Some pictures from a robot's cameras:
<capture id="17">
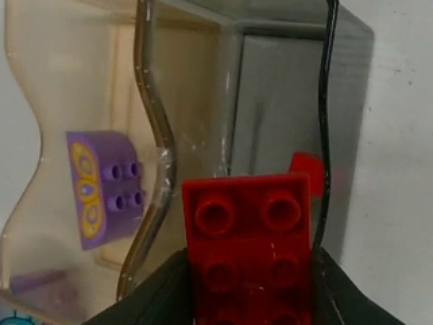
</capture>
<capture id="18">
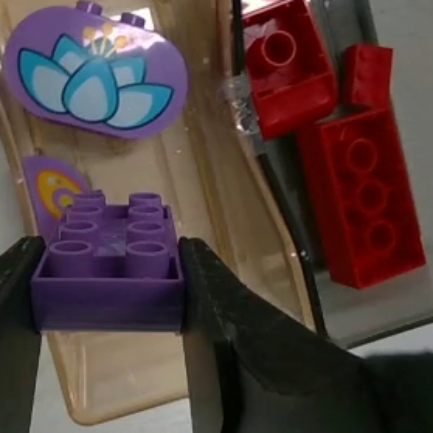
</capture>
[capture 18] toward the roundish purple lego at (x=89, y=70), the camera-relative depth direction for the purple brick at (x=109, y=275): farther
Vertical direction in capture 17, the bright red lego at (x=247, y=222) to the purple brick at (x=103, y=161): up.
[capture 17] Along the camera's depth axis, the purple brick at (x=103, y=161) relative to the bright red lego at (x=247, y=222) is farther.
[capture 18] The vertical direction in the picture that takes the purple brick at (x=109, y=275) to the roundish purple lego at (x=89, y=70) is up.
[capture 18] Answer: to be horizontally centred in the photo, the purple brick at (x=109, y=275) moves right.
